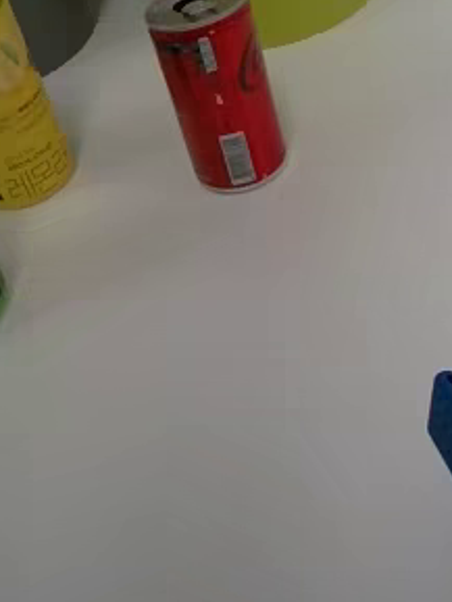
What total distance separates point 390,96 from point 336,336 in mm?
183

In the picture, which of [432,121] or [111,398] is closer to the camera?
[111,398]

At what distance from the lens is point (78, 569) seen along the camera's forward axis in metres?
0.31

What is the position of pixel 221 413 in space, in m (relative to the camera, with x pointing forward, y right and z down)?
(0.346, -0.003, 0.044)

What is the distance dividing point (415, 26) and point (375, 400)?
0.975 ft

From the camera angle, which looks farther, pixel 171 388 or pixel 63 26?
pixel 63 26

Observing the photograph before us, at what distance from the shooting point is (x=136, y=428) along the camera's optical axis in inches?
13.79

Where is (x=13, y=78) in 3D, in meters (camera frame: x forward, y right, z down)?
(0.433, -0.117, -0.123)

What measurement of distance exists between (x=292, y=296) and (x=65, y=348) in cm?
11.0

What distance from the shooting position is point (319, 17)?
545 millimetres

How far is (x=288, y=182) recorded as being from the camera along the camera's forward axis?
44.2cm

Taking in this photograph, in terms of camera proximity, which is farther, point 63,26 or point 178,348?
point 63,26

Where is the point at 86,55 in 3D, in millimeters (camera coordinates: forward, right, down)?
(616, -109, -193)

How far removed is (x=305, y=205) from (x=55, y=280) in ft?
0.45

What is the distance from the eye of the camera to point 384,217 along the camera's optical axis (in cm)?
40.5

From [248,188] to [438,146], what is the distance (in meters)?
0.10

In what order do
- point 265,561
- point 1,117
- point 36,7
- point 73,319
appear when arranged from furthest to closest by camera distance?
point 36,7, point 1,117, point 73,319, point 265,561

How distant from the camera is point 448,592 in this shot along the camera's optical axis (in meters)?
0.28

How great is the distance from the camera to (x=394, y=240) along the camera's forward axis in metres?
0.39

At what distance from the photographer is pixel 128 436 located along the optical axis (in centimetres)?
34.8

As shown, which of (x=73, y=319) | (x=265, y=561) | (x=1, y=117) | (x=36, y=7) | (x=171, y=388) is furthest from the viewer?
(x=36, y=7)

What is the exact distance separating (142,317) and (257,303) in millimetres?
55

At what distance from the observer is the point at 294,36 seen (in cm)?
54.9
